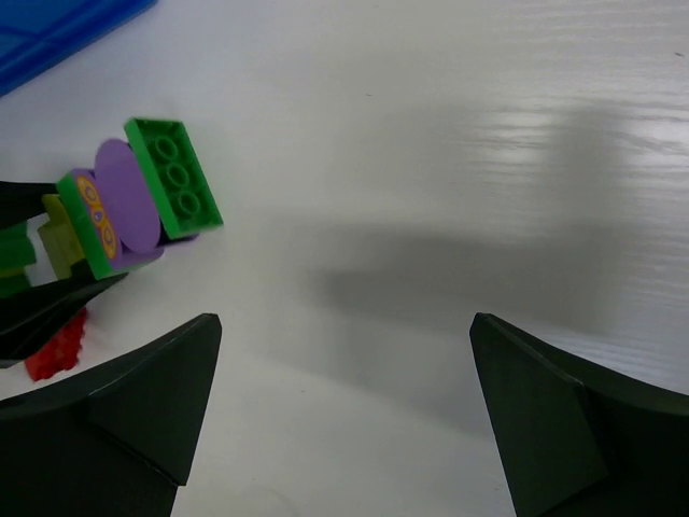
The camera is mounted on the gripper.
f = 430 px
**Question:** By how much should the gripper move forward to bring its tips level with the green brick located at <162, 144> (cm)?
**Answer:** 11.2

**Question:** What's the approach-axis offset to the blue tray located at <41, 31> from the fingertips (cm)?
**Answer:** 17.9

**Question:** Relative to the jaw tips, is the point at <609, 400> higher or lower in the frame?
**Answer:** lower

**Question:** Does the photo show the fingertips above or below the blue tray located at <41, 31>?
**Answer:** below

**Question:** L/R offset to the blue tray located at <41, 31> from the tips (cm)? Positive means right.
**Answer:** -17.4

